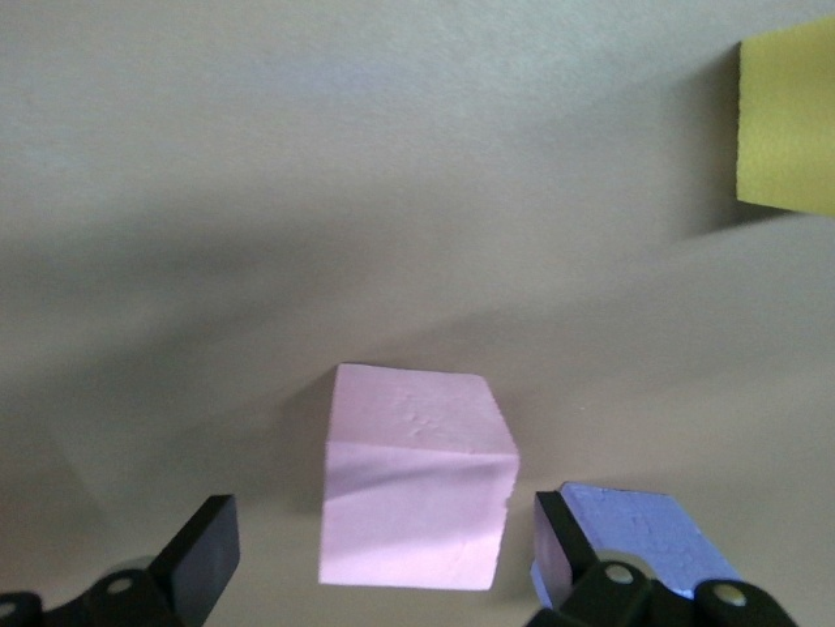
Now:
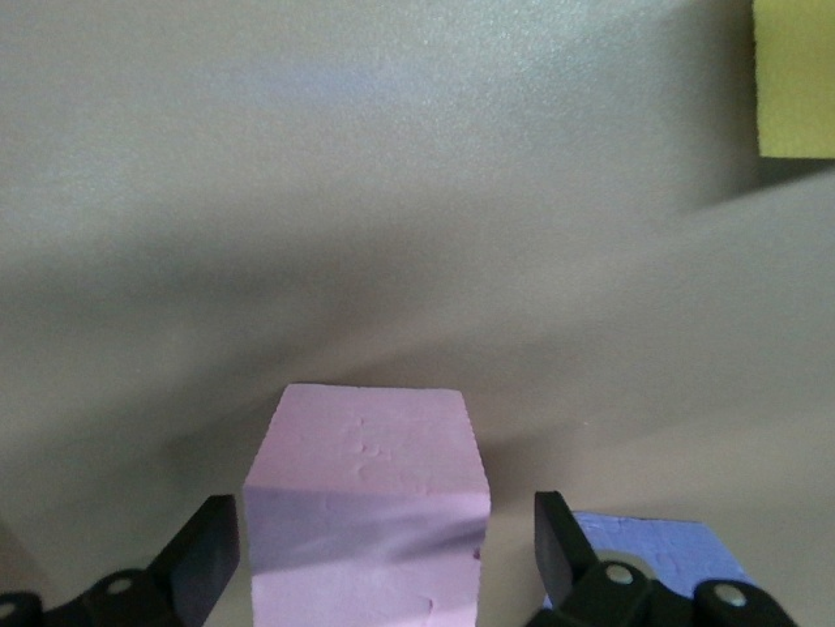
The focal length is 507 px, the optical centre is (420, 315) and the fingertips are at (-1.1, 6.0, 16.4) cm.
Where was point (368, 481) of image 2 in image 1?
[424, 442]
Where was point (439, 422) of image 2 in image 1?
[470, 400]
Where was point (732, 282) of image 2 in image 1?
[707, 298]
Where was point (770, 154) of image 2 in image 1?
[744, 200]
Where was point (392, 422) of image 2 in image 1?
[433, 398]
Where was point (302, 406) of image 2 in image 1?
[356, 383]
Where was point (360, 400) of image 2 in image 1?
[403, 380]
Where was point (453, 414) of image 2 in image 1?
[480, 394]
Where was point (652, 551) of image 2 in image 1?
[630, 515]
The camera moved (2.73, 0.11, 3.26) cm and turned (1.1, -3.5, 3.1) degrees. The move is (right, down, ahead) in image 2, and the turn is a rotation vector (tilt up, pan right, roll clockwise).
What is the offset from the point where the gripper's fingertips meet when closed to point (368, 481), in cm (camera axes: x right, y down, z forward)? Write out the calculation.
Same point in image 1: (424, 442)
Lens distortion: small
With the camera's turn undone = (424, 442) rotated by (-1.1, 3.5, -3.1) degrees = (462, 452)
Disparity in x = 462 - 368 = 94 px
Pixels from centre = 462 - 420 = 42 px
Depth = (focal length * move right - pixels from centre * move ahead) / disparity = (507 * 2.73 - 42 * 3.26) / 94 = (1384.11 - 136.92) / 94 = 1247.19 / 94 = 13.3 cm
Right of the camera = (x - centre x) * depth / focal length = (368 - 420) * 13.3 / 507 = -1.4 cm
Down from the camera = (y - centre y) * depth / focal length = (481 - 315) * 13.3 / 507 = 4.4 cm
From the fingertips = (right, down, depth) - fingertips = (-1.4, 4.4, 13.3) - (-1.1, 6.0, 16.4) = (-0.3, -1.6, -3.1) cm
Between the fingers? no
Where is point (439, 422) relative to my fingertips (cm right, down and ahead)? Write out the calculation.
Same point in image 1: (470, 400)
Lens distortion: small
With the camera's turn undone = (470, 400) rotated by (-1.1, 3.5, -3.1) degrees = (507, 407)
Disparity in x = 507 - 439 = 68 px
Pixels from centre = 507 - 420 = 87 px
Depth = (focal length * move right - pixels from centre * move ahead) / disparity = (507 * 2.73 - 87 * 3.26) / 68 = (1384.11 - 283.62) / 68 = 1100.49 / 68 = 16.2 cm
Right of the camera = (x - centre x) * depth / focal length = (439 - 420) * 16.2 / 507 = 0.6 cm
Down from the camera = (y - centre y) * depth / focal length = (422 - 315) * 16.2 / 507 = 3.4 cm
From the fingertips = (right, down, depth) - fingertips = (0.6, 3.4, 16.2) - (-1.1, 6.0, 16.4) = (1.7, -2.6, -0.2) cm
Between the fingers? no
